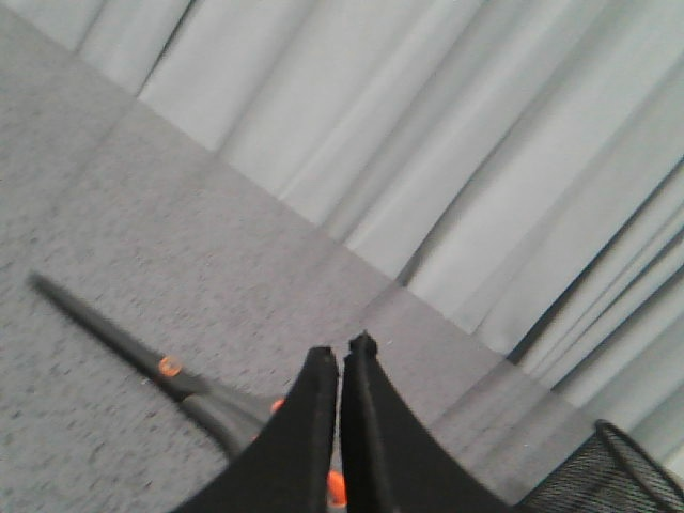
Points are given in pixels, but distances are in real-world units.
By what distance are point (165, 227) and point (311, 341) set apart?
0.468 feet

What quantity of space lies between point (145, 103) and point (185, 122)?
0.150 feet

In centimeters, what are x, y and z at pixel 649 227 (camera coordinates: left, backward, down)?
(-43.1, -74.8, -1.1)

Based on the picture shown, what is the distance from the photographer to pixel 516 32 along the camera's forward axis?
61.6cm

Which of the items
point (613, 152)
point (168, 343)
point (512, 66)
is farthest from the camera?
point (613, 152)

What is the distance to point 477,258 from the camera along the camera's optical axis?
0.72 metres

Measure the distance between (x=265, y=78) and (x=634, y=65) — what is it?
1.468ft

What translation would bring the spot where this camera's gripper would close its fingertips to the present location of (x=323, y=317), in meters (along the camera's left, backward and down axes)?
(0.017, -0.348, 0.040)

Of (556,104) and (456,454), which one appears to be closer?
(456,454)

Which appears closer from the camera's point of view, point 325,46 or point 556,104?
point 325,46

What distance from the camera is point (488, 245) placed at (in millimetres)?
716

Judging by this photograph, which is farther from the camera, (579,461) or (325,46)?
(325,46)

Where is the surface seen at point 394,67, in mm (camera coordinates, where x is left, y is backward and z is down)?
(-59, -596, -189)

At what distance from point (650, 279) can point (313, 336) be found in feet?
1.97

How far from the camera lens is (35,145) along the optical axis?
371 millimetres

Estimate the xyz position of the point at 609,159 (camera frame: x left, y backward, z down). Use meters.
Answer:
(-0.364, -0.725, -0.103)

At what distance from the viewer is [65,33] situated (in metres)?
0.56

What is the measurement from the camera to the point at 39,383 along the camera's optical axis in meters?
0.22

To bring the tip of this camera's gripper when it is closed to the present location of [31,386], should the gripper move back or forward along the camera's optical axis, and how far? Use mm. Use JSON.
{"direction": "forward", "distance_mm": 101}

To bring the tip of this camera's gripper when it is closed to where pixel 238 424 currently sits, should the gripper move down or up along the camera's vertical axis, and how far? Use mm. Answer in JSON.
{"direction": "down", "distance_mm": 61}

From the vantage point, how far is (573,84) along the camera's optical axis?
2.172ft

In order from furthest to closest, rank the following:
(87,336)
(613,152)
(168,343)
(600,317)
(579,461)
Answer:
(600,317)
(613,152)
(579,461)
(168,343)
(87,336)

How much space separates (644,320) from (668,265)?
0.10 metres

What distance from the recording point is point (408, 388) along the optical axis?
46.7 centimetres

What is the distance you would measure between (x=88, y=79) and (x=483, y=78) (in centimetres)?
43.6

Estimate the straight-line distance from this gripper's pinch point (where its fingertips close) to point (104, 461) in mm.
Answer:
146

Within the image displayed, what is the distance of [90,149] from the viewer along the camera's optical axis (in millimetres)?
425
